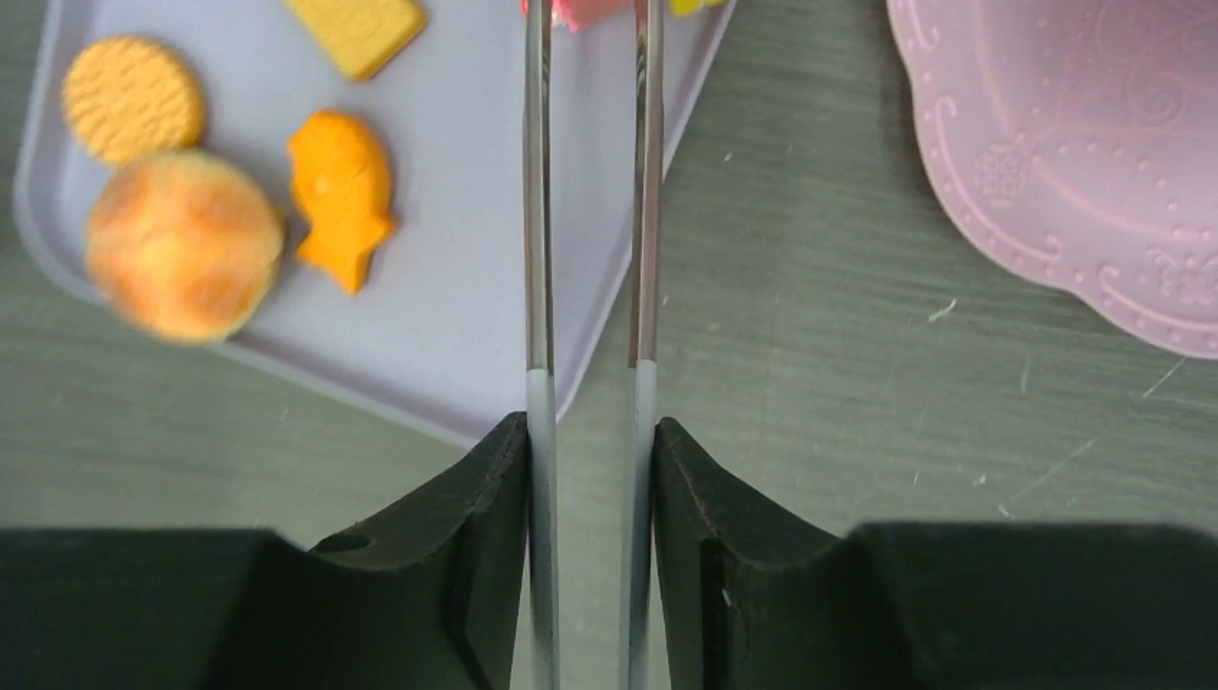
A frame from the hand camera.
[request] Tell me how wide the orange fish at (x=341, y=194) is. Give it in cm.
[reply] Just about 3.5 cm.
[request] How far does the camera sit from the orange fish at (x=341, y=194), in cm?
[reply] 22.0 cm or so.
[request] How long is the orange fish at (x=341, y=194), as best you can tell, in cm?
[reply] It measures roughly 6.5 cm.
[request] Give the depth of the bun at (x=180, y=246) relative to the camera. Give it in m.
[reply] 0.204 m or so.
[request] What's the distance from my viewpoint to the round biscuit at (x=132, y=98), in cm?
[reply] Looks like 22.0 cm.
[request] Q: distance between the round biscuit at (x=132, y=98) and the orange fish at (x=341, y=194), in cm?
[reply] They're about 8.3 cm apart.
